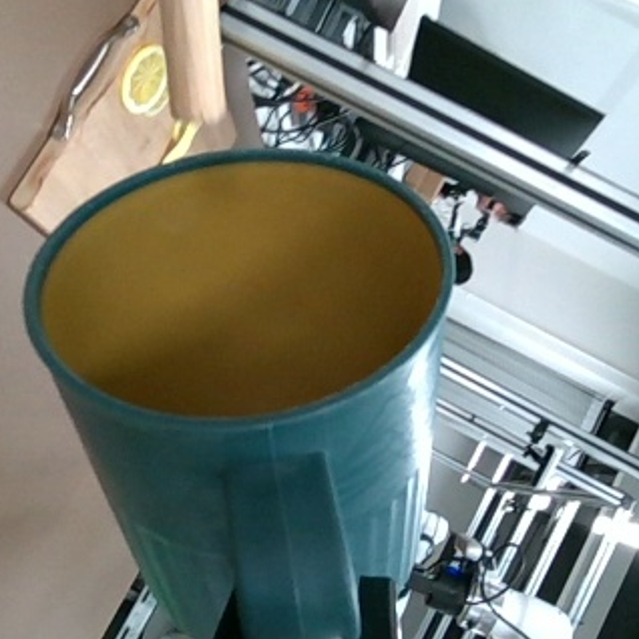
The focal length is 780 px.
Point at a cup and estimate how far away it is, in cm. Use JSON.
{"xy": [238, 308], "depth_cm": 18.7}
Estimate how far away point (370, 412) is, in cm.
13.1
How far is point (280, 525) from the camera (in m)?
0.120
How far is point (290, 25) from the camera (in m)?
0.771
